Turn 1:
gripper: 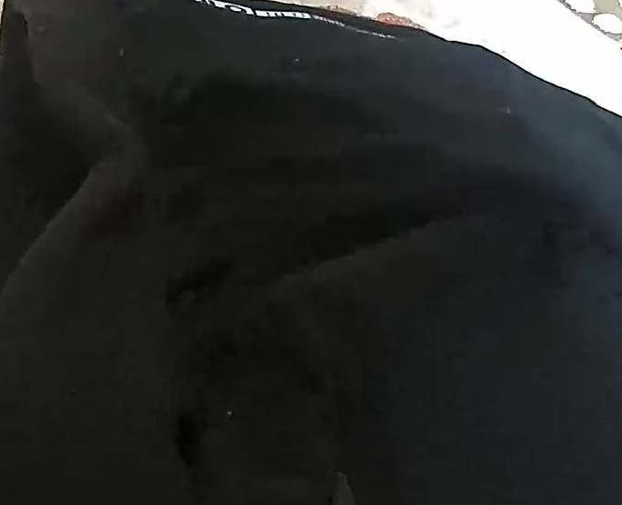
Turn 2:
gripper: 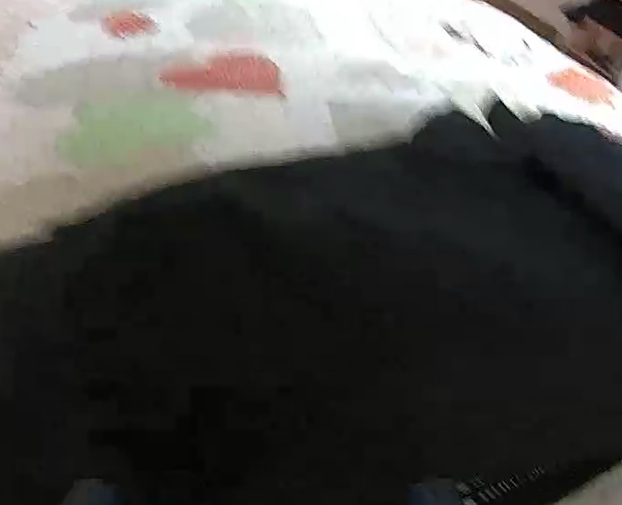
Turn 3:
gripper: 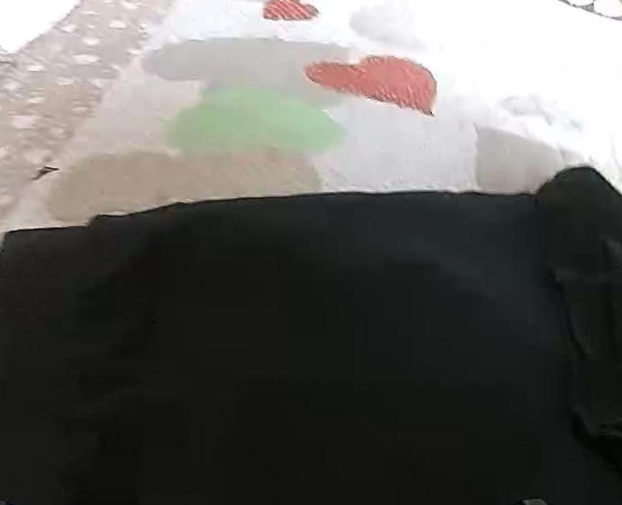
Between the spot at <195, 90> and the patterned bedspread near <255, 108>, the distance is 1.8 inches.
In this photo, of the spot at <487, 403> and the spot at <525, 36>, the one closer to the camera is the spot at <487, 403>.
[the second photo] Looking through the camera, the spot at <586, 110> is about 18.6 inches away.
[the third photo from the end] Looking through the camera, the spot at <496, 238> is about 8.6 inches away.
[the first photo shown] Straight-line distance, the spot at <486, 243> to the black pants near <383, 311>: 2.7 inches.
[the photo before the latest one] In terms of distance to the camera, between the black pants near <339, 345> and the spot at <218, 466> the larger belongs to the black pants near <339, 345>.
